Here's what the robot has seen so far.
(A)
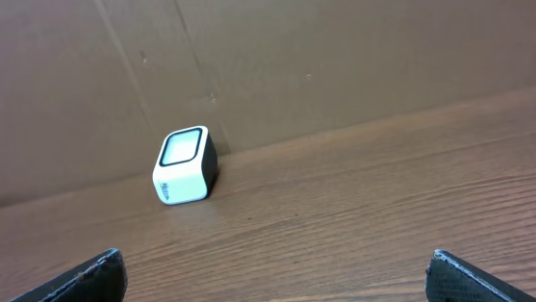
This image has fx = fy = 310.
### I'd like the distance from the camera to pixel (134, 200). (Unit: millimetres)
About 593 millimetres.

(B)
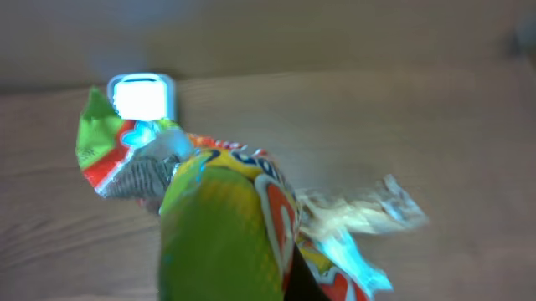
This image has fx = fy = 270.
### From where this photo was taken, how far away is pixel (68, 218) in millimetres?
About 440 millimetres.

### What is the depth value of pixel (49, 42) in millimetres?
About 450 millimetres.

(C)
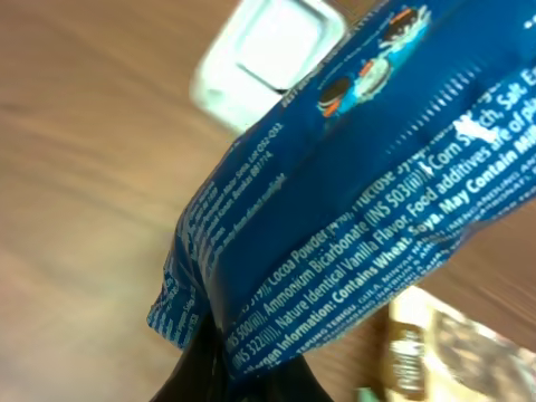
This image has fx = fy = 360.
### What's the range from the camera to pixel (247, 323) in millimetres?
About 69 millimetres.

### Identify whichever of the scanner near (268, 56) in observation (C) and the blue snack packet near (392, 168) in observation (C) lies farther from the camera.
The scanner.

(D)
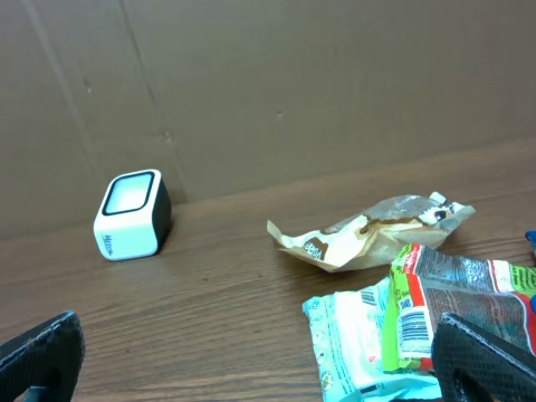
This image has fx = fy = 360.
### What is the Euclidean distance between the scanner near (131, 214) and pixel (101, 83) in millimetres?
About 234 millimetres.

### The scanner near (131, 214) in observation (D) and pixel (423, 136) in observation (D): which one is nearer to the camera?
The scanner near (131, 214) in observation (D).

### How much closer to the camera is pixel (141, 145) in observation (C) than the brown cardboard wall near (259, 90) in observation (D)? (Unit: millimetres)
225 millimetres.

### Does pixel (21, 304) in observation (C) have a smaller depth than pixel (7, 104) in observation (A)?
Yes.

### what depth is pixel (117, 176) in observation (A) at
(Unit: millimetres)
About 725 millimetres.

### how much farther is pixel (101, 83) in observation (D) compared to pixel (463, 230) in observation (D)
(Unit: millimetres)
About 157 millimetres.

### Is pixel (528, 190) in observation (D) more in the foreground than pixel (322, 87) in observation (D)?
Yes.

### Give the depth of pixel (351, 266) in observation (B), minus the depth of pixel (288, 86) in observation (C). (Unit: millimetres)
70 millimetres.

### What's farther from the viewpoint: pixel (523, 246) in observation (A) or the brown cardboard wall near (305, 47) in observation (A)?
The brown cardboard wall near (305, 47) in observation (A).

